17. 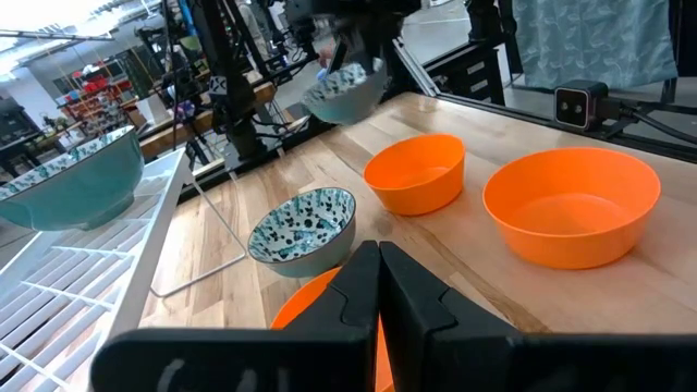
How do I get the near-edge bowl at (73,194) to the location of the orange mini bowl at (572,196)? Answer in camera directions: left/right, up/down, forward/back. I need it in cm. right: 40.8 cm, down: 0.1 cm, forward: 7.4 cm
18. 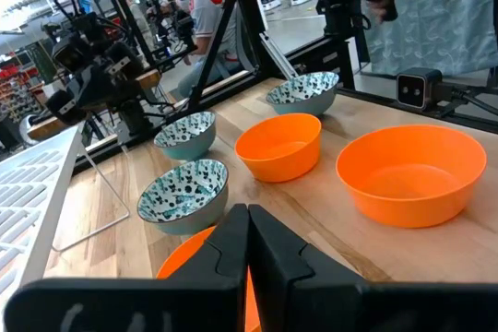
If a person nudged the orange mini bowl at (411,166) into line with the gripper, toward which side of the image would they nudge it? left
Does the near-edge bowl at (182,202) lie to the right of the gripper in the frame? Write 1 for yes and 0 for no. 0
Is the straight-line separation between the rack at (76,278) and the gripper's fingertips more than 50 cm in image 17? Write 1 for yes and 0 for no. 0
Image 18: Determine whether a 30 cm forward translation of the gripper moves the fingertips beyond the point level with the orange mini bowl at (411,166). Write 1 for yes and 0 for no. 1
